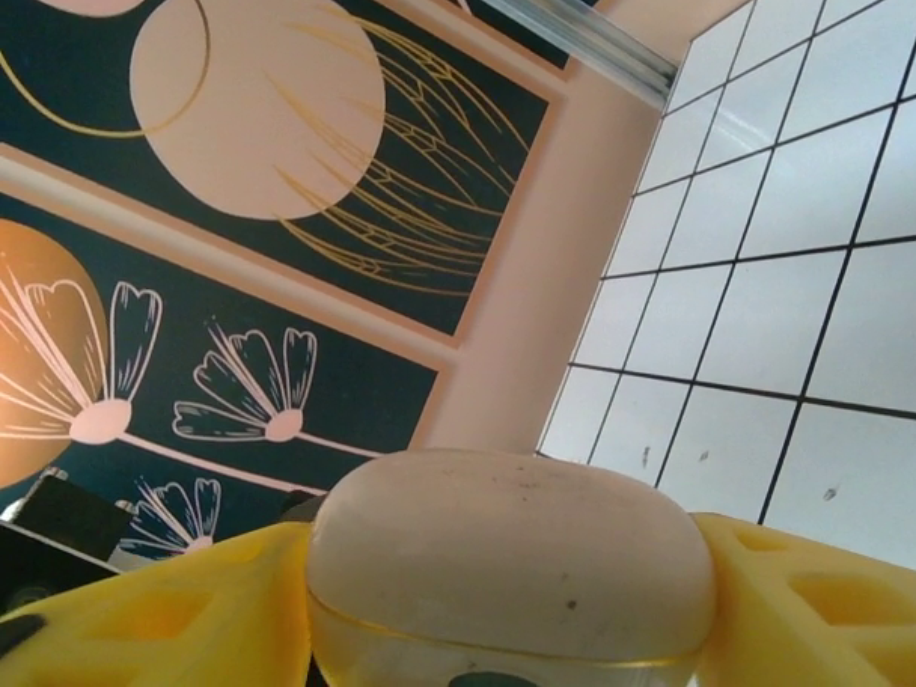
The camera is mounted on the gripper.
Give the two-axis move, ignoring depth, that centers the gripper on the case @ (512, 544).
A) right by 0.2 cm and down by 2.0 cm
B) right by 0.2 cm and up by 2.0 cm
B)
